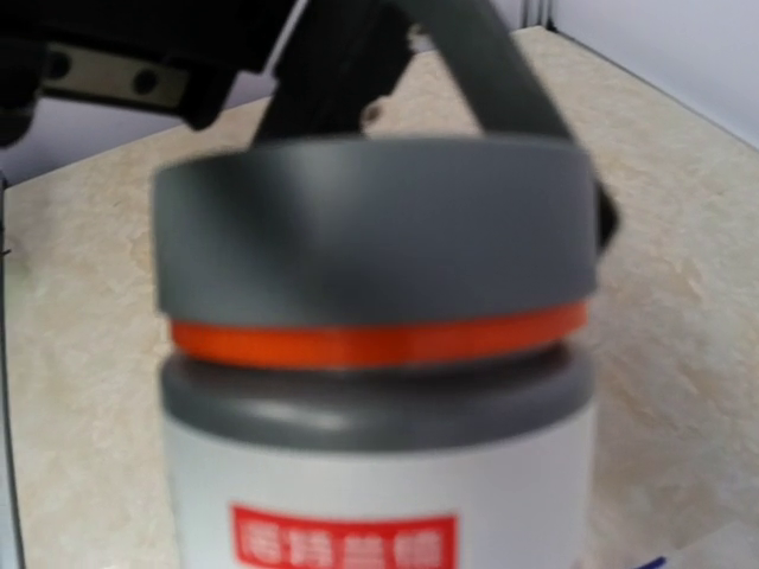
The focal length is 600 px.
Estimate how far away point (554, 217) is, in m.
0.052
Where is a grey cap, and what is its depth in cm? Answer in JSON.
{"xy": [351, 231], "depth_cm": 4.6}
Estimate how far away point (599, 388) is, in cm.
37.0
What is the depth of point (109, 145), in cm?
66.3
